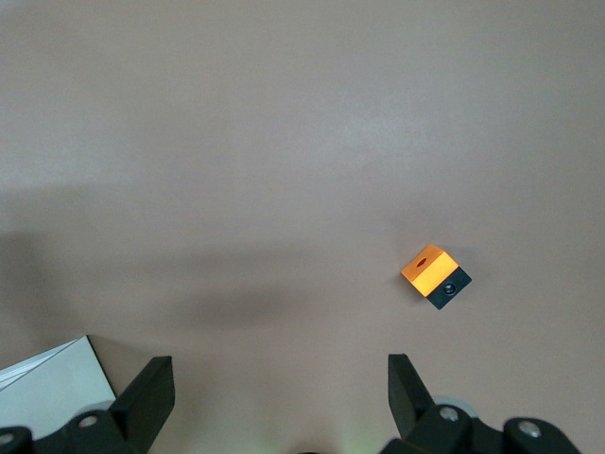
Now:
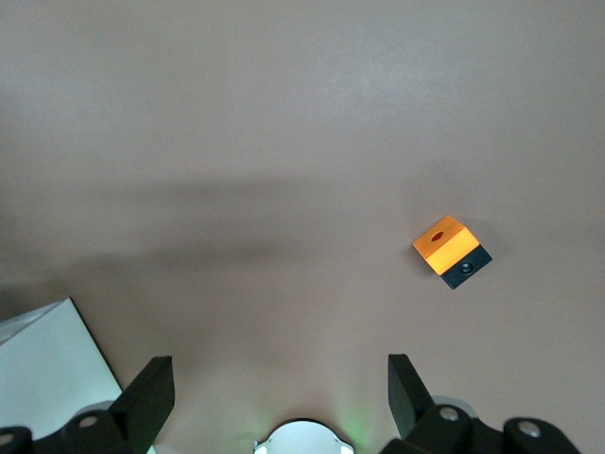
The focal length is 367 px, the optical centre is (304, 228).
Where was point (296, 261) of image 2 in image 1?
[295, 292]
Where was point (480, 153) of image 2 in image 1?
[453, 188]
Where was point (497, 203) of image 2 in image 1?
[473, 231]
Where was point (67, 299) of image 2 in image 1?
[84, 337]
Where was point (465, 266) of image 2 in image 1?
[448, 287]
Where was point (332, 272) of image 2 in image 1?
[329, 302]
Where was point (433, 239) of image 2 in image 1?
[418, 265]
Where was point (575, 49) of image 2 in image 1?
[520, 100]
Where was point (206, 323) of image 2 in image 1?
[213, 356]
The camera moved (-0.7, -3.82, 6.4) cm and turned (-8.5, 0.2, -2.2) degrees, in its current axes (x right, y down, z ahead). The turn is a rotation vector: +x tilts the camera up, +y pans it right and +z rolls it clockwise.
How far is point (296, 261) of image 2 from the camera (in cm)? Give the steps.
Match in image 1: (295, 292)
Lens distortion: small
Without the rotation = (295, 292) rotated by (8.5, -0.2, 2.2) degrees = (292, 237)
Parallax in y = 237 - 261 = -24 px
Pixels from centre = 237 - 228 = 9 px
Depth = (focal length × move down - pixels from centre × move ahead) / parallax = (367 × (-3.82) - 9 × 6.4) / (-24) = (-1401.94 - 57.6) / (-24) = -1459.54 / (-24) = 60.8 cm
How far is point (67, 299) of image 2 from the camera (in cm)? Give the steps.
Match in image 1: (84, 337)
Lens distortion: small
Without the rotation = (84, 337) rotated by (8.5, -0.2, 2.2) degrees = (86, 272)
Parallax in y = 272 - 299 = -27 px
Pixels from centre = 272 - 228 = 44 px
Depth = (focal length × move down - pixels from centre × move ahead) / parallax = (367 × (-3.82) - 44 × 6.4) / (-27) = (-1401.94 - 281.6) / (-27) = -1683.54 / (-27) = 62.4 cm
